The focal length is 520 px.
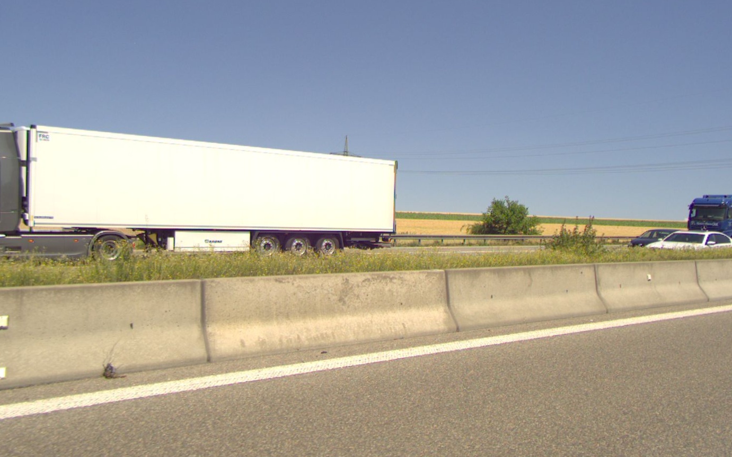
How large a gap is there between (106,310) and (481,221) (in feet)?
157

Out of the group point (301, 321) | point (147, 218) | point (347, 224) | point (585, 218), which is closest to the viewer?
point (301, 321)

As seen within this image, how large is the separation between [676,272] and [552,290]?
3982 millimetres

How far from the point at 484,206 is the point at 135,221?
38.2 metres

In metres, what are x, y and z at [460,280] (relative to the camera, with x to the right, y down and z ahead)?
(1.34, 0.72, 7.67)

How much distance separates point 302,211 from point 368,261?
11793 millimetres

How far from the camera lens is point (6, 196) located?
553 inches

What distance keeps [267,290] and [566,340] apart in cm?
375

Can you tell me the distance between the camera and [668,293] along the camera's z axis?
10.7 m

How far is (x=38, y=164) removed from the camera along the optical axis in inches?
569

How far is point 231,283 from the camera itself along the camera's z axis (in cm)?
558

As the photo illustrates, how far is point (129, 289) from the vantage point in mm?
4965

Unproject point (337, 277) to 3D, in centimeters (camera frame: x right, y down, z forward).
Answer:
(-36, 58, 641)

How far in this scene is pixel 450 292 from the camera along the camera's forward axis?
752 centimetres

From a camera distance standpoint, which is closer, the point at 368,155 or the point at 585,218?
the point at 585,218

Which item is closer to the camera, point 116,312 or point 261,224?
point 116,312

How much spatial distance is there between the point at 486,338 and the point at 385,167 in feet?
51.5

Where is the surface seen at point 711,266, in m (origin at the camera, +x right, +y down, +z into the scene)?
(7.44, 0.79, 12.13)

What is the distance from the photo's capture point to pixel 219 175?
58.1 ft

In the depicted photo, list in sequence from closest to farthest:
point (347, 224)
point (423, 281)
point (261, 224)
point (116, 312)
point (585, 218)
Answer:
point (116, 312)
point (423, 281)
point (585, 218)
point (261, 224)
point (347, 224)

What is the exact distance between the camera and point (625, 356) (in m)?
6.16

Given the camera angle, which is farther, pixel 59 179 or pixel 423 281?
pixel 59 179

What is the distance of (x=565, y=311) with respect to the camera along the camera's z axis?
8770mm
